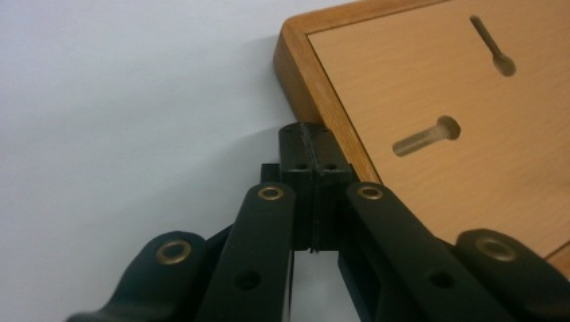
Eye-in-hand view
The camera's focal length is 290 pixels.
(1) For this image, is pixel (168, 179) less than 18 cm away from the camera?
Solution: Yes
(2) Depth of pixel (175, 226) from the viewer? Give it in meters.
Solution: Roughly 0.102 m.
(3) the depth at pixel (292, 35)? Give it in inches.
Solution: 4.0 in, roughly.
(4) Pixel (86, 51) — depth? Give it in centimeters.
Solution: Close to 11.1 cm.
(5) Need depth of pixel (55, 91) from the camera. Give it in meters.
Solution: Depth: 0.105 m.
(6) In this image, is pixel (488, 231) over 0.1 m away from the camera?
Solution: No
